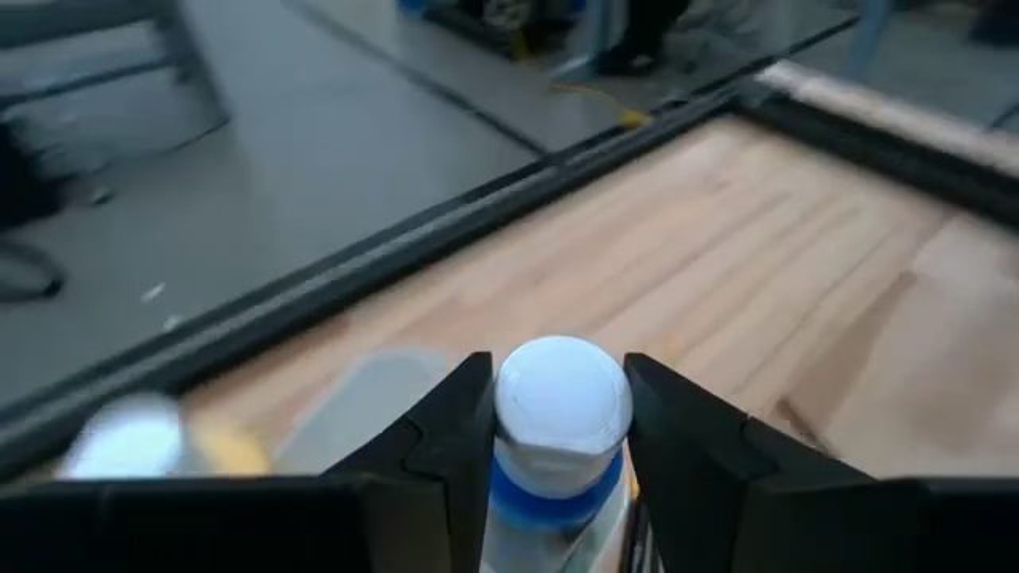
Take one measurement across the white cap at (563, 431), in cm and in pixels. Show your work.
True span ≈ 3.2 cm
Edge pixels: (563, 336), (563, 497)
Span in the image = 497 - 336 = 161 px
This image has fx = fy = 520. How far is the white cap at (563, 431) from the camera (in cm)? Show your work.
Depth = focal length * true span / span in the image = 520 * 3.2 / 161 = 10.3 cm
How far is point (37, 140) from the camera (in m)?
2.072
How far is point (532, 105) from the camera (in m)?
2.447
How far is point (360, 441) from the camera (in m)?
0.265
